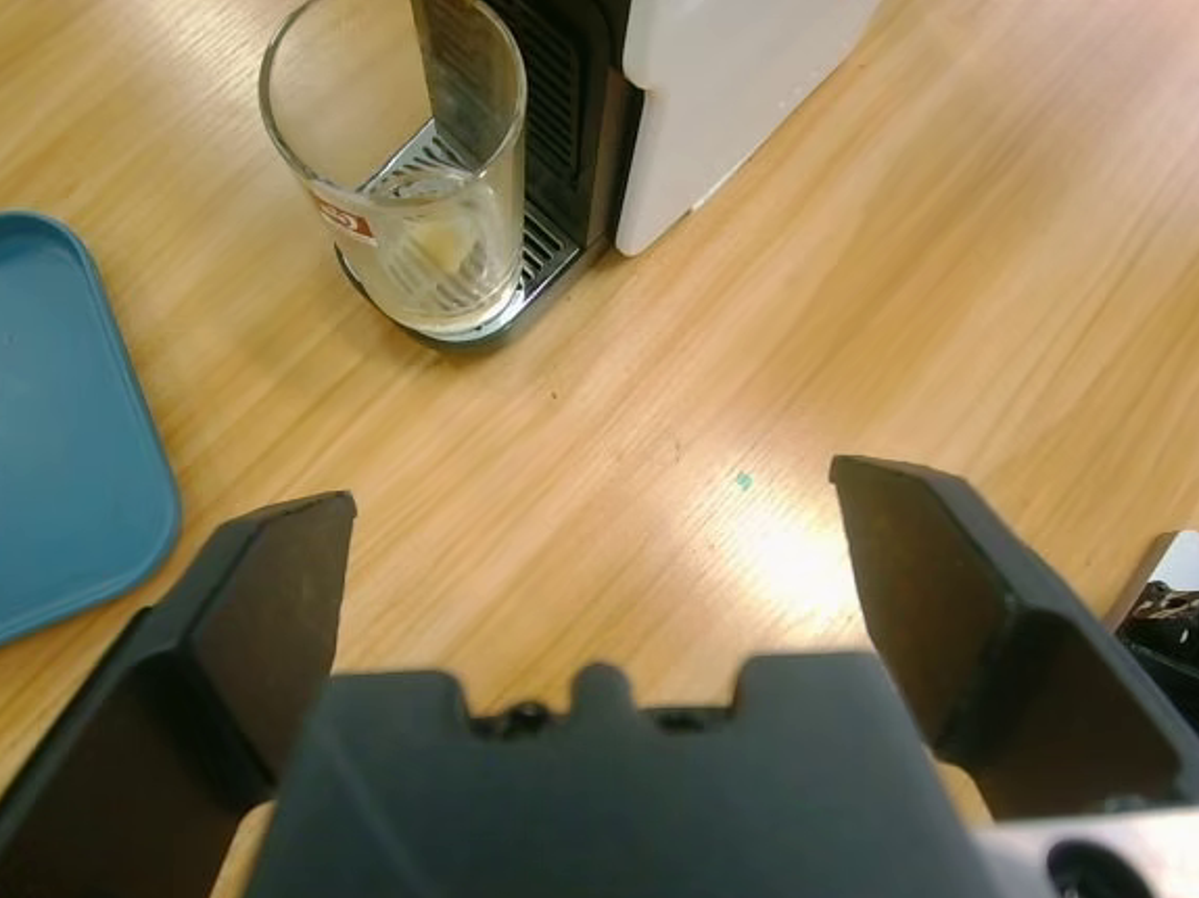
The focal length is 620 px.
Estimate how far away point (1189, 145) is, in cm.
32.7
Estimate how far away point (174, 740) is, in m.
0.072
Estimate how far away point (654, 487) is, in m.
0.273
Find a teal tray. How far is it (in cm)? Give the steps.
Position in the image: (9, 416)
Edge pixels: (41, 218), (41, 627)
Size in the image = 627 - 218 = 409 px
True size: about 17.0 cm
Depth = focal length * true size / size in the image = 620 * 17.0 / 409 = 25.8 cm
